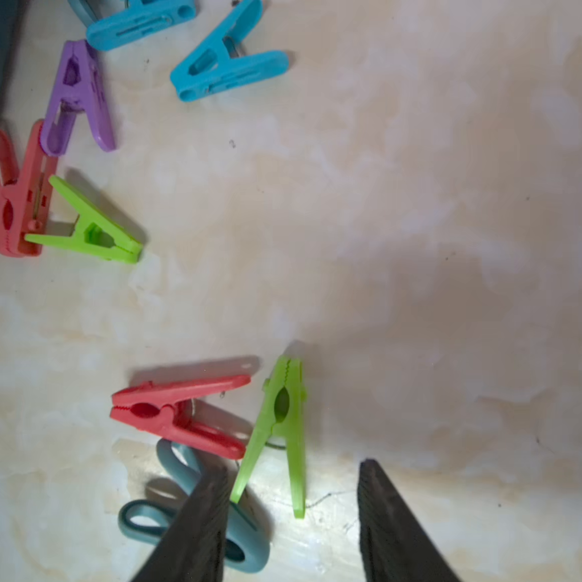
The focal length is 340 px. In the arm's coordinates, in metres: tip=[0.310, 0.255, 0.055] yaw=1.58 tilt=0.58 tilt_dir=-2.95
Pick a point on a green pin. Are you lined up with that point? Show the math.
Green pin: pixel (281, 418)
Going straight down, the gripper lands at: (310, 438)
Gap right in the image ≈ -0.011 m
Gap up in the image ≈ 0.009 m
Image right, in the arm's axes = (cos(yaw), sin(yaw)) = (cos(1.58), sin(1.58)) = (-0.009, 1.000)
Image up, in the arm's axes = (-sin(yaw), cos(yaw)) = (-1.000, -0.009)
Move = gap right × image right + gap up × image up = -0.011 × (-0.009, 1.000) + 0.009 × (-1.000, -0.009) = (-0.009, -0.011) m
New position = tip + move = (0.310, 0.255) + (-0.009, -0.011) = (0.301, 0.244) m
Length of the move = √((-0.009)² + (-0.011)²) = 0.014 m
Lined up (within 0.02 m)? 0.014 < 0.02, so yes
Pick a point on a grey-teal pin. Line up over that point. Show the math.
Grey-teal pin: pixel (142, 518)
Going straight down, the gripper lands at: (310, 438)
Gap right in the image ≈ -0.070 m
Gap up in the image ≈ -0.032 m
Image right, in the arm's axes = (cos(yaw), sin(yaw)) = (cos(1.58), sin(1.58)) = (-0.009, 1.000)
Image up, in the arm's axes = (-sin(yaw), cos(yaw)) = (-1.000, -0.009)
Move = gap right × image right + gap up × image up = -0.070 × (-0.009, 1.000) + (-0.032) × (-1.000, -0.009) = (0.033, -0.070) m
New position = tip + move = (0.310, 0.255) + (0.033, -0.070) = (0.343, 0.185) m
Length of the move = √(0.033² + (-0.070)²) = 0.077 m
Already lined up (within 0.02 m)? 0.077 ≥ 0.02, so no
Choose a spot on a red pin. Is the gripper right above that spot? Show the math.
Red pin: pixel (181, 414)
Going straight down, the gripper lands at: (310, 438)
Gap right in the image ≈ -0.053 m
Gap up in the image ≈ 0.008 m
Image right, in the arm's axes = (cos(yaw), sin(yaw)) = (cos(1.58), sin(1.58)) = (-0.009, 1.000)
Image up, in the arm's axes = (-sin(yaw), cos(yaw)) = (-1.000, -0.009)
Move = gap right × image right + gap up × image up = -0.053 × (-0.009, 1.000) + 0.008 × (-1.000, -0.009) = (-0.008, -0.053) m
New position = tip + move = (0.310, 0.255) + (-0.008, -0.053) = (0.302, 0.202) m
Length of the move = √((-0.008)² + (-0.053)²) = 0.054 m
Lined up (within 0.02 m)? 0.054 ≥ 0.02, so no
